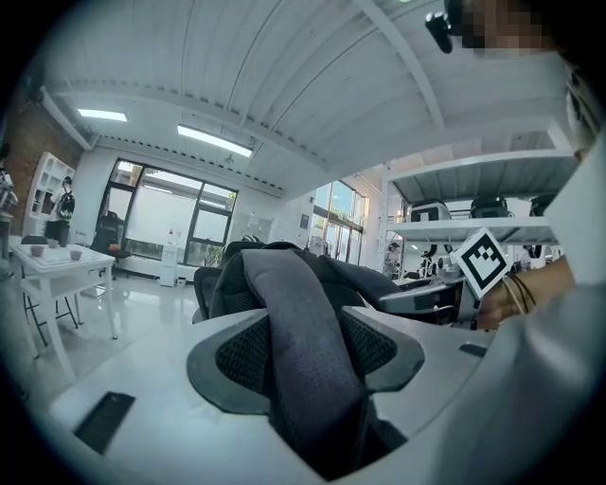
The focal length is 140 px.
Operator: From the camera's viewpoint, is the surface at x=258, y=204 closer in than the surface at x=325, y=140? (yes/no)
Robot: no
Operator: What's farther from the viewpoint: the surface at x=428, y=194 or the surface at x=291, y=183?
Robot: the surface at x=291, y=183
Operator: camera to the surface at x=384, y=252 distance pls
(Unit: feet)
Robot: 3.3 ft
